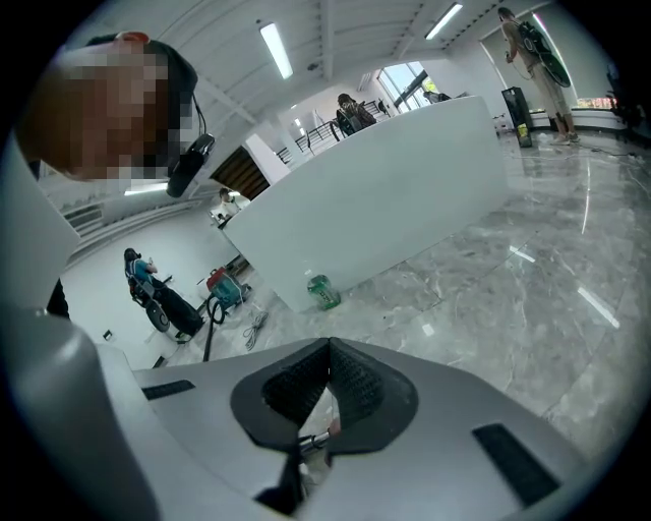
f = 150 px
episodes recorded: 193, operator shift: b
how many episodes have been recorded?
193 episodes have been recorded.
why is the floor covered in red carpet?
it isn't carpeted, the floor is shiny grey with a marble look.
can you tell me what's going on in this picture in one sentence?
a fisheye view past a gripper's dark jaws shows a bright room with a shiny marble-look floor, a big white counter and several people standing around.
In terms of depth, which comes first from the camera: pixel column 279, row 123 or the white counter at column 387, row 193?
white counter at column 387, row 193
Which object has the greater depth, pixel column 242, row 173 or pixel column 287, row 337?
pixel column 242, row 173
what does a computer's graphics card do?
it handles the work of drawing images and video so they can be shown on the screen.
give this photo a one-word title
interior
